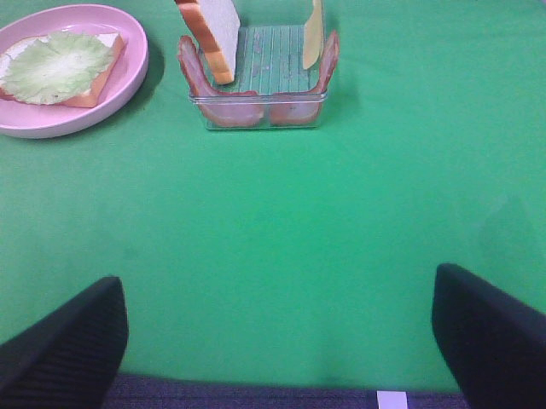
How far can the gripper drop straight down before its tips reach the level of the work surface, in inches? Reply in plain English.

I'd estimate 8.3 inches.

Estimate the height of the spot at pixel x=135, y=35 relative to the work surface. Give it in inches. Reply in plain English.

It's 0.9 inches up.

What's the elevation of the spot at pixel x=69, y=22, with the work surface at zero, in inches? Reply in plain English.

Its height is 0.6 inches.

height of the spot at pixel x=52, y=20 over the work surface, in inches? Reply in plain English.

Its height is 0.8 inches.

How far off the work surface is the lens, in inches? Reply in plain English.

The camera is at 12.9 inches.

